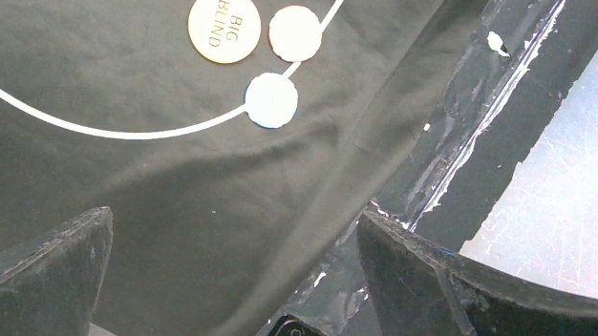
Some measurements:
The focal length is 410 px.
the white poker chip at column 295, row 29 breadth ... 4 cm
the white poker chip at column 295, row 29 distance from lens ... 30 cm
the yellow button at column 224, row 17 range from camera ... 29 cm
